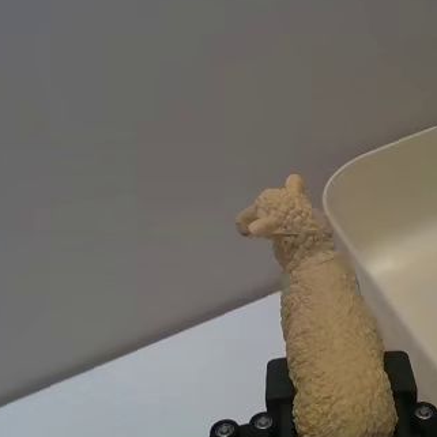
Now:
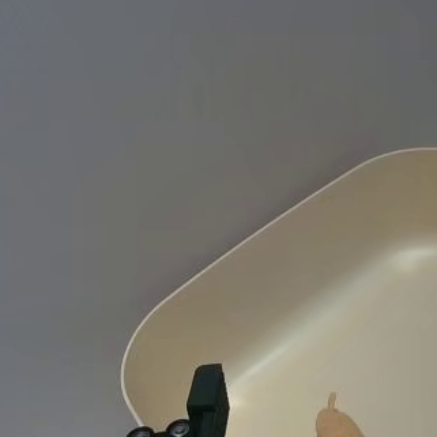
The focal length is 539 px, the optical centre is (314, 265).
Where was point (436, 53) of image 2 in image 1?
out of view
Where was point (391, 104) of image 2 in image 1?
out of view
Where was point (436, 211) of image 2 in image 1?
out of view
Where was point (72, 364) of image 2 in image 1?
[286, 185]
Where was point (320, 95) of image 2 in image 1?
out of view
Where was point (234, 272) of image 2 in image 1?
[424, 150]
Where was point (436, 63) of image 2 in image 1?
out of view
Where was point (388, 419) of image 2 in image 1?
out of view
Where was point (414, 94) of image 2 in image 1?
out of view
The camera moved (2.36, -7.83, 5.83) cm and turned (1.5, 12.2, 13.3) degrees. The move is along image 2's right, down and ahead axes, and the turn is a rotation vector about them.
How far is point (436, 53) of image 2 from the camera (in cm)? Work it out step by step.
Match in image 1: out of view, so can't triangulate
Estimated depth ≈ 36.5 cm
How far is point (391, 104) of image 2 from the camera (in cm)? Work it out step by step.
Match in image 1: out of view, so can't triangulate
Estimated depth ≈ 35.5 cm
